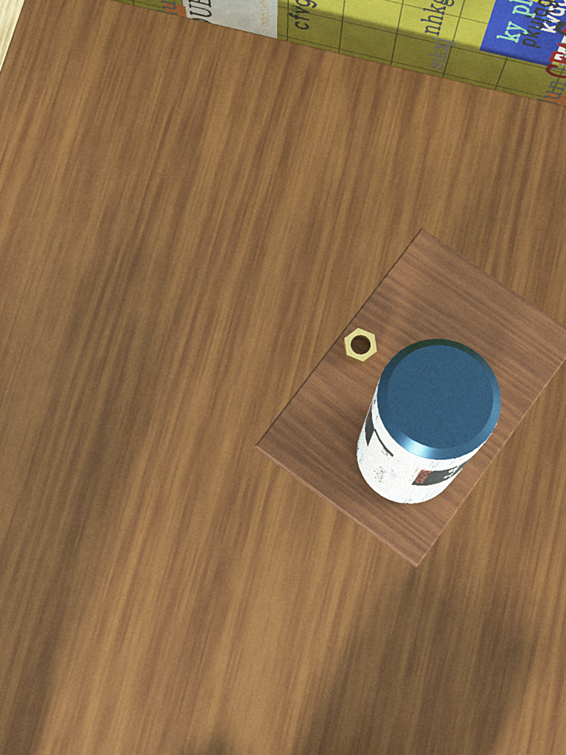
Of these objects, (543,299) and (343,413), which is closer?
(343,413)

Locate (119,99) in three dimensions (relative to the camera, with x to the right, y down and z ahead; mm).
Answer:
(-129, -219, 985)

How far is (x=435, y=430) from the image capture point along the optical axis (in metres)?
0.525

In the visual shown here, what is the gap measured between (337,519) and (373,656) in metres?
0.100

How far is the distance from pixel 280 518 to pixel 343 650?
0.103 m

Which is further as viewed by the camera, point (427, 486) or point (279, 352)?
point (279, 352)

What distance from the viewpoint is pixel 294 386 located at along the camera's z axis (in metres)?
0.930

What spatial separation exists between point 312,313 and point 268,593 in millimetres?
211

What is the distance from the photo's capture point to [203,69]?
0.992 m

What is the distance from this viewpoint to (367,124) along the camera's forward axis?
98.2 centimetres

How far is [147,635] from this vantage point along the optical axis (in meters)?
0.885

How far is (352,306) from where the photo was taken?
3.102ft

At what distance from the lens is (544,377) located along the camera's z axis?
0.669 m

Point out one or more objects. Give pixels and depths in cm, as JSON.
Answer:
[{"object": "can", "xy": [427, 419], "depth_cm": 52.6}]

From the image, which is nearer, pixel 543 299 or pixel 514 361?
pixel 514 361

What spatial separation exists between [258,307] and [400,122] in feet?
0.620

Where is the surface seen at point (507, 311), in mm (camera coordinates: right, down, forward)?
(122, -36, 678)

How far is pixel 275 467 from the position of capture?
0.915m
